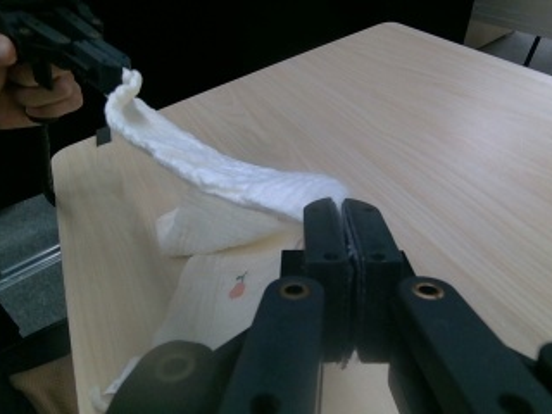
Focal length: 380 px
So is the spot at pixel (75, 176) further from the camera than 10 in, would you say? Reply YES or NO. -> YES
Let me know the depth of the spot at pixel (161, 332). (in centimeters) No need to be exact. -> About 30 cm
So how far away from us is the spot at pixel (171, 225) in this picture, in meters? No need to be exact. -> About 0.39 m
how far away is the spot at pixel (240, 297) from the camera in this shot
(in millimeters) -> About 303 mm
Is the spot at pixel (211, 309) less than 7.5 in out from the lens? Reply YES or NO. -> NO
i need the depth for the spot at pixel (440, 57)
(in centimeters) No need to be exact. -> About 53 cm
